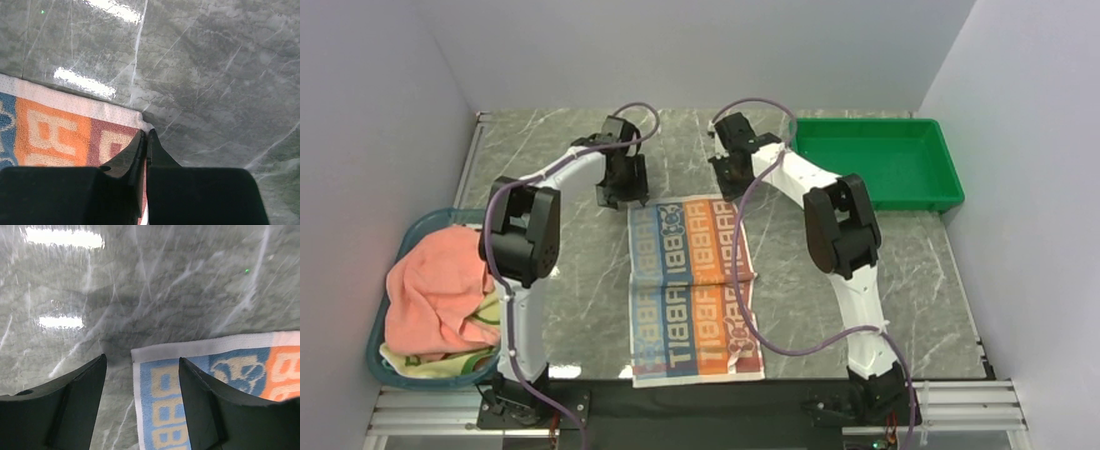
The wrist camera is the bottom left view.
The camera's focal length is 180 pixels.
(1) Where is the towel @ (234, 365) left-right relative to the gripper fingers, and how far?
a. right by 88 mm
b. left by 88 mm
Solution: a. right by 88 mm
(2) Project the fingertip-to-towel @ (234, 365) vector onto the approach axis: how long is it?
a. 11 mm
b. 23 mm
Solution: a. 11 mm
